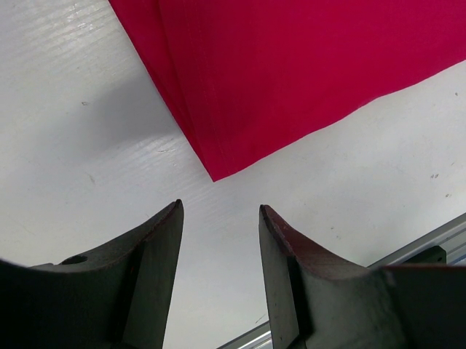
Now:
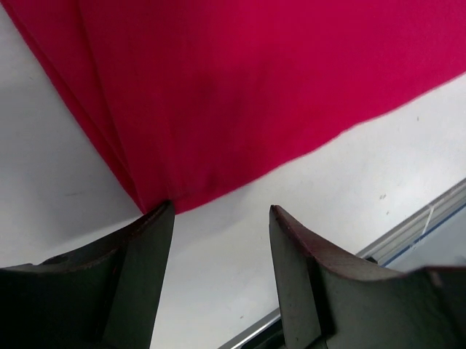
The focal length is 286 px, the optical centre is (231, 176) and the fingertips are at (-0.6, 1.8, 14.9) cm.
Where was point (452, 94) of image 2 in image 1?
out of view
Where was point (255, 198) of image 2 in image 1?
[293, 166]
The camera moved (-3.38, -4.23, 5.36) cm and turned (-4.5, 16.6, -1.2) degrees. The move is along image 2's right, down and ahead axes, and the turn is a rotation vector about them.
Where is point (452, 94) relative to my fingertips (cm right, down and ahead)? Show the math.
Same point in image 1: out of view, so can't triangulate
Depth by eye ≈ 23.9 cm
Right of the camera ≈ 18.7 cm
Down from the camera ≈ -6.9 cm
Offset = (right, down, depth) − fingertips = (18.7, -6.9, 23.9) − (-0.6, 1.8, 14.9) = (19.3, -8.7, 9.0) cm
Between the fingers? no
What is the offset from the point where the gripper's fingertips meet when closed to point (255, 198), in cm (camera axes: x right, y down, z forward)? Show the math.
Same point in image 1: (293, 166)
Lens distortion: small
Without the rotation = (293, 166) rotated by (4.5, -16.6, 1.2) degrees = (210, 144)
Disparity in y = 144 − 198 = -54 px
Pixels from centre = 144 − 176 = -32 px
Depth = (focal length × move down − pixels from centre × move ahead) / disparity = (286 × (-4.23) − (-32) × 5.36) / (-54) = (-1209.78 − (-171.52)) / (-54) = -1038.26 / (-54) = 19.2 cm
Right of the camera = (x − centre x) × depth / focal length = (255 − 231) × 19.2 / 286 = 1.6 cm
Down from the camera = (y − centre y) × depth / focal length = (198 − 176) × 19.2 / 286 = 1.5 cm
Offset = (right, down, depth) − fingertips = (1.6, 1.5, 19.2) − (-0.6, 1.8, 14.9) = (2.2, -0.3, 4.3) cm
Between the fingers? no
